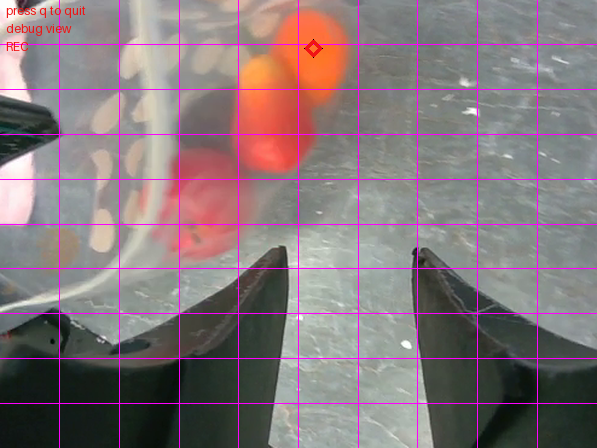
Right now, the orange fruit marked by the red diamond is 23.7 centimeters from the gripper tips.
